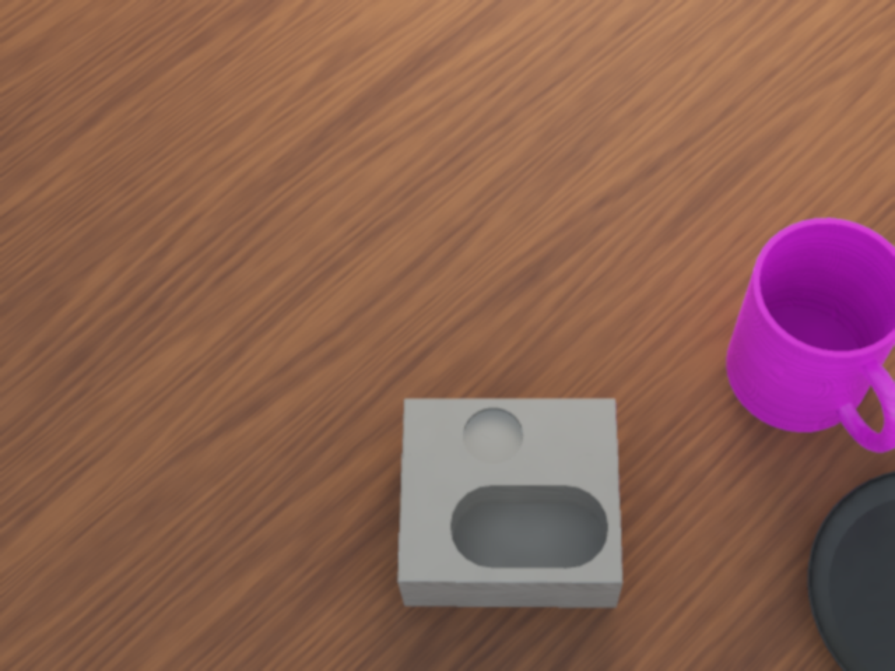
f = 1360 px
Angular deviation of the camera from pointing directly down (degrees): 26
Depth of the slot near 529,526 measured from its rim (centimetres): 2.8
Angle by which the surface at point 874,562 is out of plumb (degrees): 90
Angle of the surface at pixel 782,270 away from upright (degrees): 0
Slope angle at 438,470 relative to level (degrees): 0
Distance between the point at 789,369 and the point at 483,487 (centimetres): 16.9
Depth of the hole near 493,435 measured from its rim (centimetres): 0.4
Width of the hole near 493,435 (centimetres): 3.2
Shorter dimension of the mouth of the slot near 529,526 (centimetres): 4.4
